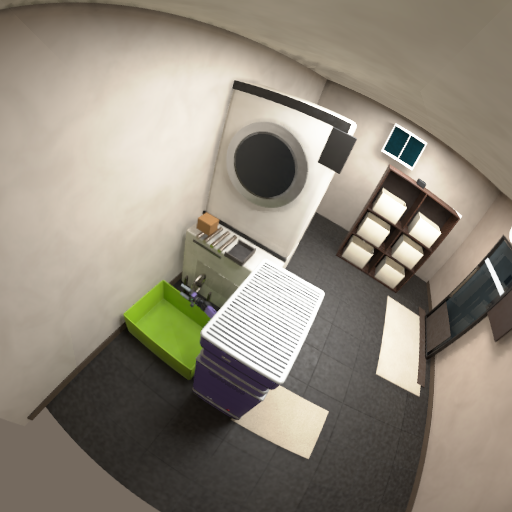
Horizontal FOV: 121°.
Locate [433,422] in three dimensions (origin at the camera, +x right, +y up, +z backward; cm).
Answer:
(240.4, -225.5, -211.3)

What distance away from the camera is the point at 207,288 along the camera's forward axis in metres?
2.730

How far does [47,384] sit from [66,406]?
0.305 metres

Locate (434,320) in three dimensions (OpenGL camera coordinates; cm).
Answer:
(313.9, -113.4, -337.2)

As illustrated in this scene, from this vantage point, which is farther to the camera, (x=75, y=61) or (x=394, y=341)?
(x=394, y=341)

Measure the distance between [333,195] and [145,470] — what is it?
5.309 metres

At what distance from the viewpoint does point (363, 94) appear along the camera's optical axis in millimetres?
3337

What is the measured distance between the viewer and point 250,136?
1.848m

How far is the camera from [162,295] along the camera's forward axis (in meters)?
2.617

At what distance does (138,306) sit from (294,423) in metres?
1.981

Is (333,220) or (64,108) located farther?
(333,220)

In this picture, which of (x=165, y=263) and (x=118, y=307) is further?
(x=165, y=263)

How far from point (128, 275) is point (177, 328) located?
2.803 ft

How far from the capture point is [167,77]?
3.713 ft

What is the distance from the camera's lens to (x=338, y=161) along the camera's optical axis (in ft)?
5.486

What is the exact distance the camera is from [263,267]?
5.375ft

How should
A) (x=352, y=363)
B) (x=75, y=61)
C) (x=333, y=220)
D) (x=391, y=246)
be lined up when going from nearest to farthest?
1. (x=75, y=61)
2. (x=352, y=363)
3. (x=391, y=246)
4. (x=333, y=220)

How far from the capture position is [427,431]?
208.0 cm

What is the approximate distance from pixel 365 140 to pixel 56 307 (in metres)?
5.006

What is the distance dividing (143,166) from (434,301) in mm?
5252

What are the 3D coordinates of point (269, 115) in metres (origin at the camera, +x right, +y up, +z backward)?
(0.108, 1.125, -1.723)

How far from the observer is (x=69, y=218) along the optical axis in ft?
3.611

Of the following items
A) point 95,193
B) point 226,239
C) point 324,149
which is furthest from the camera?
point 226,239
